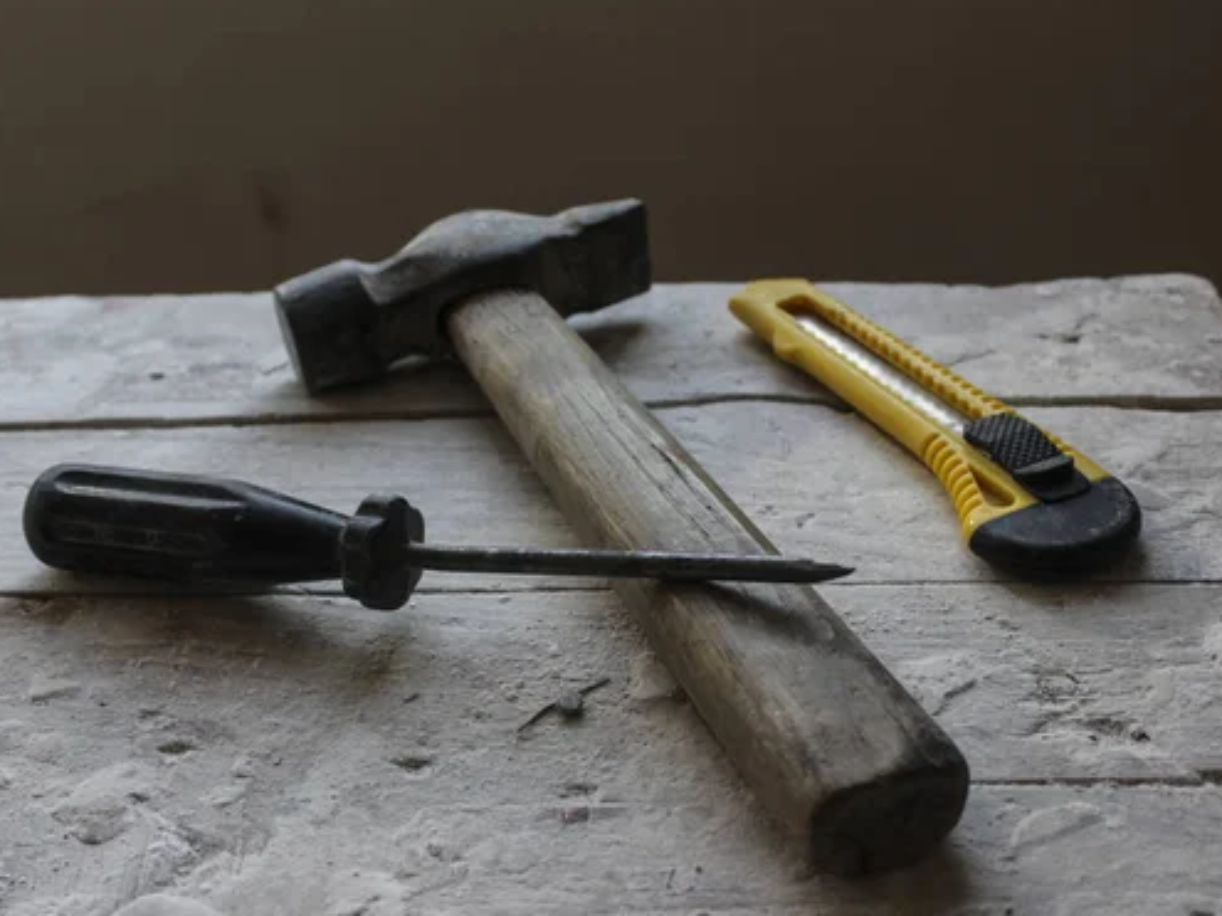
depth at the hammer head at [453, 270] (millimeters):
668
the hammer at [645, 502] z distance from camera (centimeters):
55.0
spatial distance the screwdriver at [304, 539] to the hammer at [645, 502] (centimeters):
8.4
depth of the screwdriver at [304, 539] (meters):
0.542
